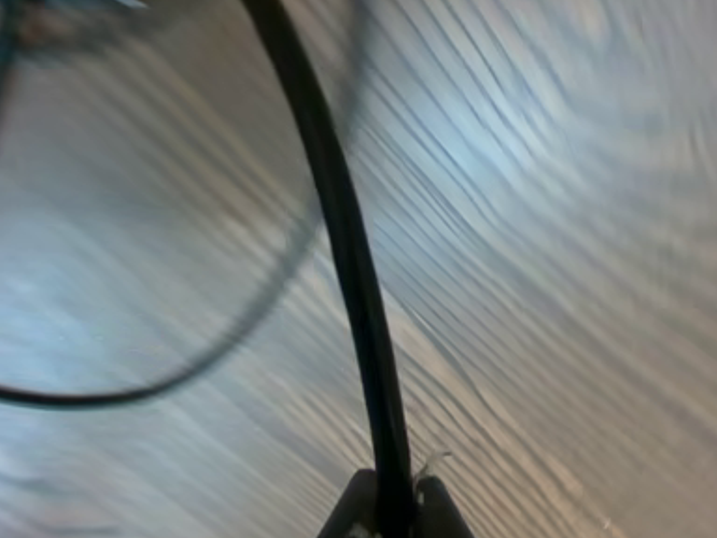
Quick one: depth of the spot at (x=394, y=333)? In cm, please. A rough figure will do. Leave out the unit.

24

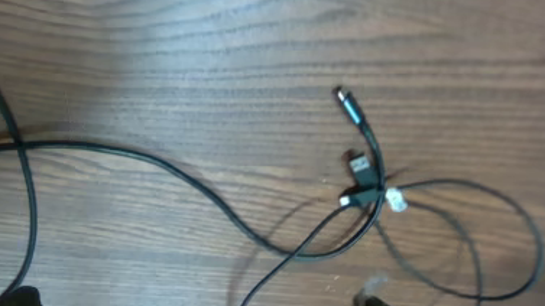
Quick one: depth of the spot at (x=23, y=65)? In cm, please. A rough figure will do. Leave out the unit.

26

